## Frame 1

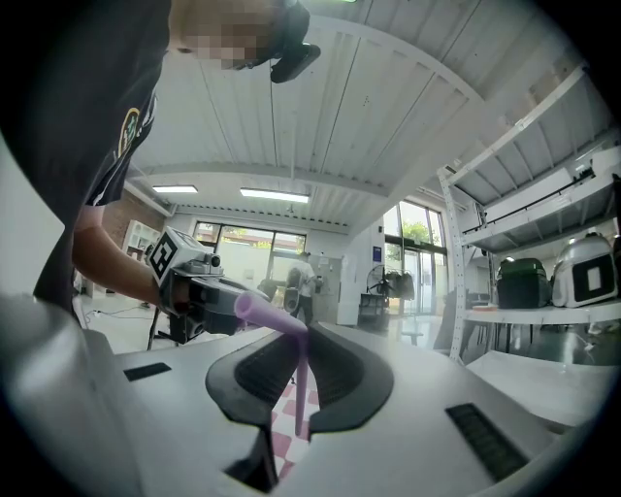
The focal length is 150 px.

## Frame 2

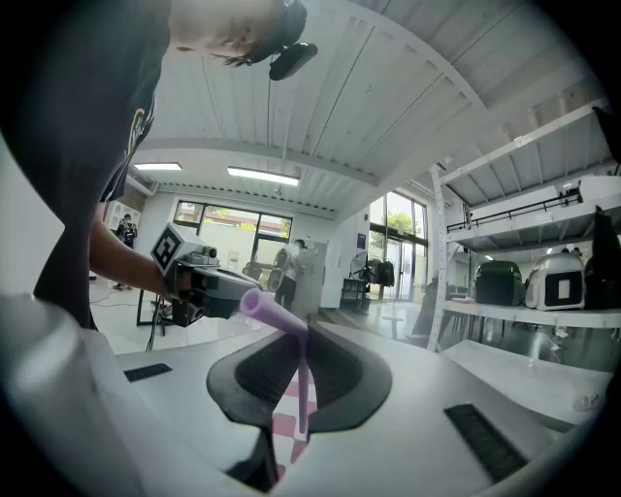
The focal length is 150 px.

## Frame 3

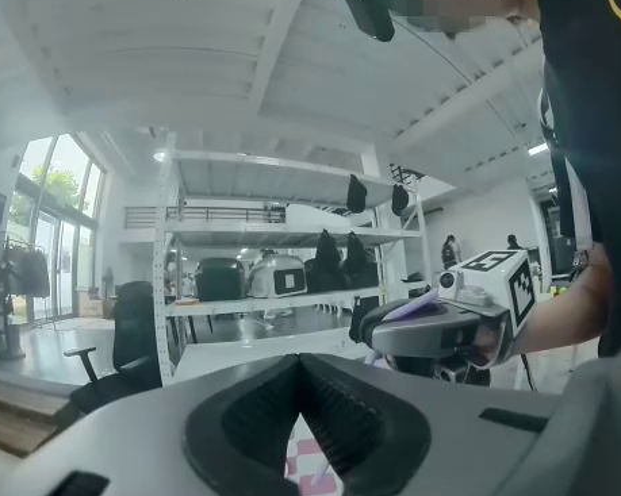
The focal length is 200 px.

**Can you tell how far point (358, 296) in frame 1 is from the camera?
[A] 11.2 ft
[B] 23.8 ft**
[A] 11.2 ft

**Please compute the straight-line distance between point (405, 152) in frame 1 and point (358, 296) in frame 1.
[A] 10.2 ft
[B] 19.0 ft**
[A] 10.2 ft

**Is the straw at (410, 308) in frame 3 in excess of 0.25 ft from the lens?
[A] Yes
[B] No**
[A] Yes

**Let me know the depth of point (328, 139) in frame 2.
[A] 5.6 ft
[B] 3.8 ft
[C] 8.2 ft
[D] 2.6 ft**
[A] 5.6 ft

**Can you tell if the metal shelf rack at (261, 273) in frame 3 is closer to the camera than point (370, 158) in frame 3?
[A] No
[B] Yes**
[B] Yes

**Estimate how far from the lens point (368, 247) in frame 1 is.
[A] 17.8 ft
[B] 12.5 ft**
[B] 12.5 ft

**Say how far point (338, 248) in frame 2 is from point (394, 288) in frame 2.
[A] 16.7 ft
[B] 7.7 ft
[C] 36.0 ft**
[B] 7.7 ft

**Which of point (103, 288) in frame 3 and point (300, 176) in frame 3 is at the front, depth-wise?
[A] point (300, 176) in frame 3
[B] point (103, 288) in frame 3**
[A] point (300, 176) in frame 3

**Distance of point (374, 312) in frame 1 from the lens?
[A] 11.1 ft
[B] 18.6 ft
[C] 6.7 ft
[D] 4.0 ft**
[A] 11.1 ft

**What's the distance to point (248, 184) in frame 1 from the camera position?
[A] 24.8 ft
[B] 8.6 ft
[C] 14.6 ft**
[B] 8.6 ft

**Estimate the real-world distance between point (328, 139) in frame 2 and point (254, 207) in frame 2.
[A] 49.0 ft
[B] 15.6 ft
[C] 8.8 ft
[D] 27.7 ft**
[C] 8.8 ft

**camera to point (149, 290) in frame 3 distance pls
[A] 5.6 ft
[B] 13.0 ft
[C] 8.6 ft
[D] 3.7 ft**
[D] 3.7 ft

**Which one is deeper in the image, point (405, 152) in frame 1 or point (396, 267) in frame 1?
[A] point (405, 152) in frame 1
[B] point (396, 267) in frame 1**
[B] point (396, 267) in frame 1

